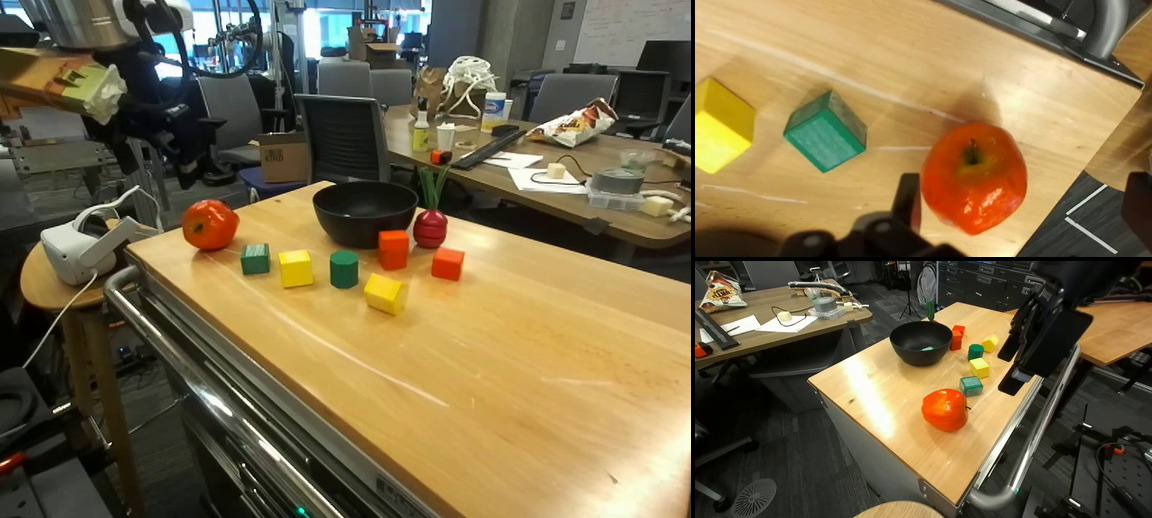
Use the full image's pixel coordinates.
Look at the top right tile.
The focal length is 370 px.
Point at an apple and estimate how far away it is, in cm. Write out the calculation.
Pixel: (973, 178)
Endpoints: (932, 210), (1017, 146)
Apparent span = sqrt((1017 - 932)^2 + (210 - 146)^2) = 106 px
True span ≈ 7.4 cm
Depth = focal length * true span / apparent span = 370 * 7.4 / 106 = 25.8 cm
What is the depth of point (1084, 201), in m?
1.809
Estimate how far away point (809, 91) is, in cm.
25.5
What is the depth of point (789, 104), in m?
0.258
